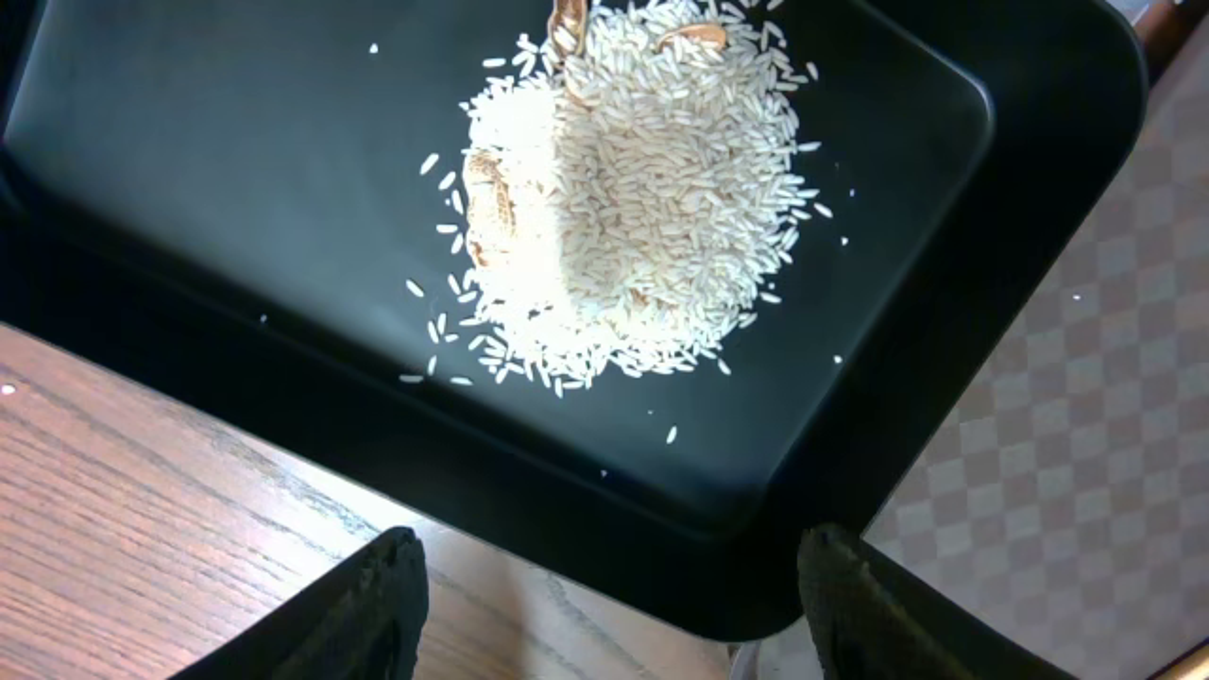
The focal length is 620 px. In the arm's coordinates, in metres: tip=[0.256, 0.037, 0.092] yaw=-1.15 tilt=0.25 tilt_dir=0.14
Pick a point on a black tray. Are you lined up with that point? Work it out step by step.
Black tray: at (220, 140)
Spot straight below the gripper: (582, 380)
Gap right in the picture ~ -0.103 m
Gap up in the picture ~ 0.070 m
Picture right, in the arm's axes = (cos(yaw), sin(yaw)) = (cos(-1.15), sin(-1.15)) = (0.408, -0.913)
Picture up, in the arm's axes = (-sin(yaw), cos(yaw)) = (0.913, 0.408)
Move = gap right * picture right + gap up * picture up = -0.103 * (0.408, -0.913) + 0.070 * (0.913, 0.408) = (0.022, 0.123) m
Goal = tip + move = (0.256, 0.037) + (0.022, 0.123) = (0.278, 0.160) m
Distance to move = sqrt(0.022**2 + 0.123**2) = 0.125 m
Lined up (within 0.02 m)? 0.125 >= 0.02, so no
